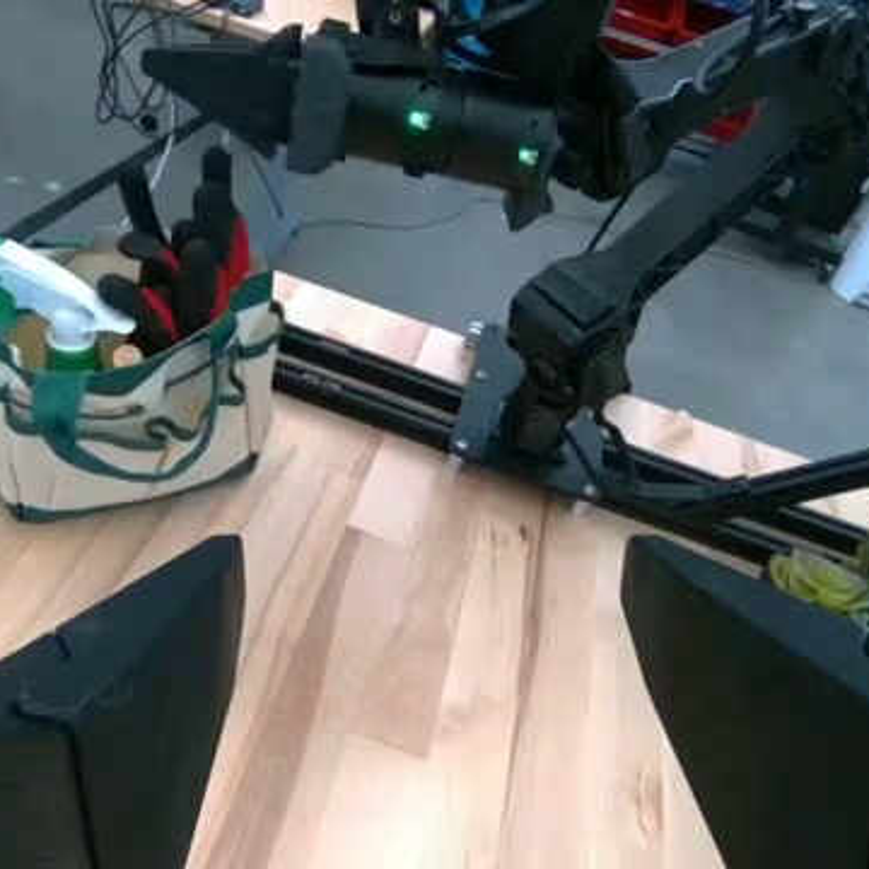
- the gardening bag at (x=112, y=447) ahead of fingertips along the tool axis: 12.3 inches
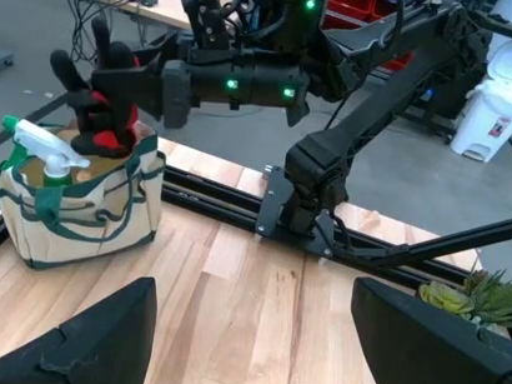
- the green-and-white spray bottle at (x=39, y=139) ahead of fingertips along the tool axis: 12.8 inches
